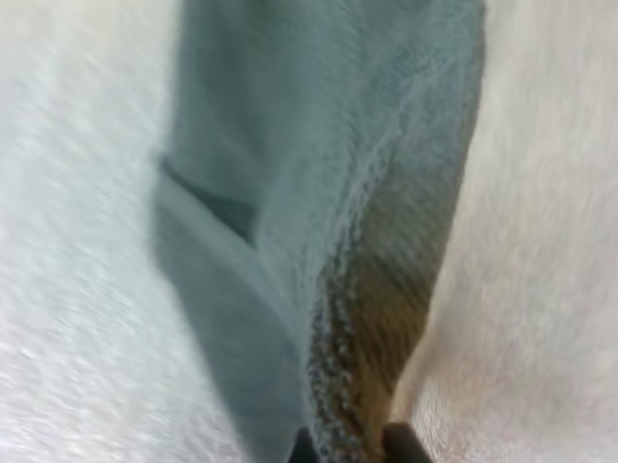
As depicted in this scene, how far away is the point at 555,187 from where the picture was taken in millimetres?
271

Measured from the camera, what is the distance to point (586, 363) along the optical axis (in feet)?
0.859

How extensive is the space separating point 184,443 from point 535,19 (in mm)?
239

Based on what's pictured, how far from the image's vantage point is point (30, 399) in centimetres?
28.6

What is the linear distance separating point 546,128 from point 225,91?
0.512 feet

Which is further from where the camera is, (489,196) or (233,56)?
(489,196)

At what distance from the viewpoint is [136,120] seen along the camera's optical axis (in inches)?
11.46

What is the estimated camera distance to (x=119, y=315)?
28.4 centimetres

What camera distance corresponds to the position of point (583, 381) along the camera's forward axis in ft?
0.857

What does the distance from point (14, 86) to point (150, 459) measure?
183 mm

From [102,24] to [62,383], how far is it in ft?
0.544

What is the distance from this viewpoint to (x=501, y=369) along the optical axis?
0.268 metres

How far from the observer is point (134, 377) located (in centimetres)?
28.0

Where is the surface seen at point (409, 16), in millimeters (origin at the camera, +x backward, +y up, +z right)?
(-169, 57, 27)

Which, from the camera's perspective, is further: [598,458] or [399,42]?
[598,458]

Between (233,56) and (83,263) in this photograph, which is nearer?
(233,56)

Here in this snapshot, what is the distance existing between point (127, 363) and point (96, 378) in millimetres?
16

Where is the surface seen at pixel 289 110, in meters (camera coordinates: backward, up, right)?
(-0.175, 0.033, -0.005)

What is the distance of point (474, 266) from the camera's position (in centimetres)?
27.3

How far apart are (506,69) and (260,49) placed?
0.140 metres

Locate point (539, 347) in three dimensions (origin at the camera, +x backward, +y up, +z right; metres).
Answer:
(-0.266, -0.049, 0.097)
